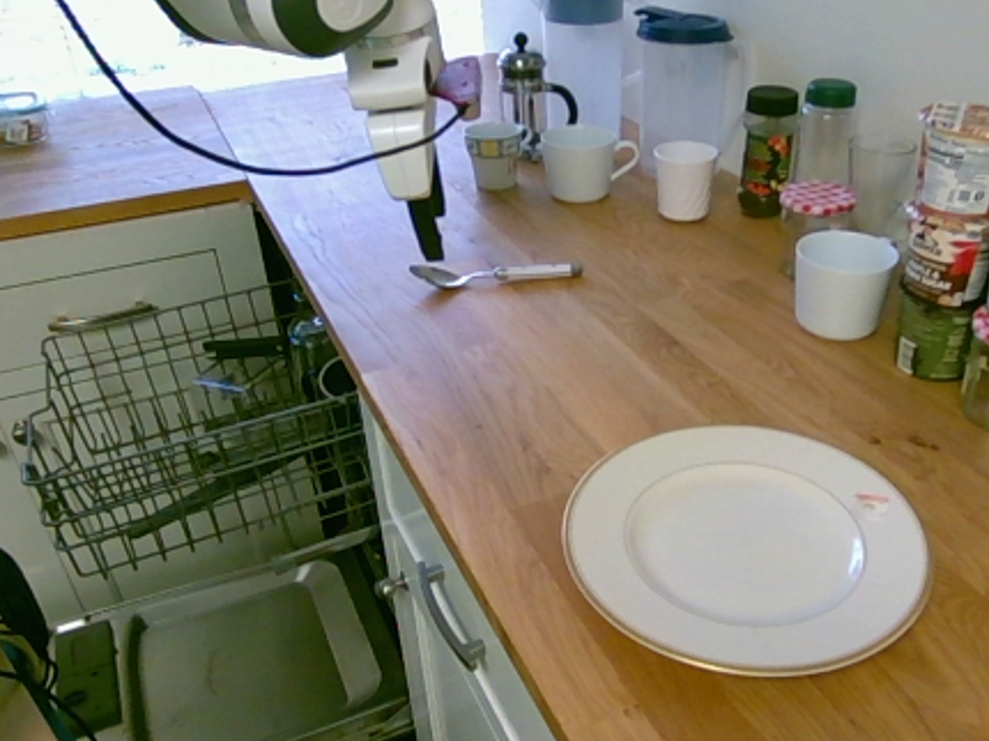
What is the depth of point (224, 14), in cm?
67.4
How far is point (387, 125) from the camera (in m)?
0.743
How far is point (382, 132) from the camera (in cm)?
74.4
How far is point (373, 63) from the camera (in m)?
0.746
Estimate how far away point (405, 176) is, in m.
0.764
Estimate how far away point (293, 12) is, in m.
0.642
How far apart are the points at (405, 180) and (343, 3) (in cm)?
15.3
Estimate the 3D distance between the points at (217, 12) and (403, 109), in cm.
15.4
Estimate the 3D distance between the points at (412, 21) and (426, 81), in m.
0.052
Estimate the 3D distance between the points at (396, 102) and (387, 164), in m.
0.053
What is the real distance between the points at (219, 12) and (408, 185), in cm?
19.0
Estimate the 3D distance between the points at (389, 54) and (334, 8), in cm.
9.5
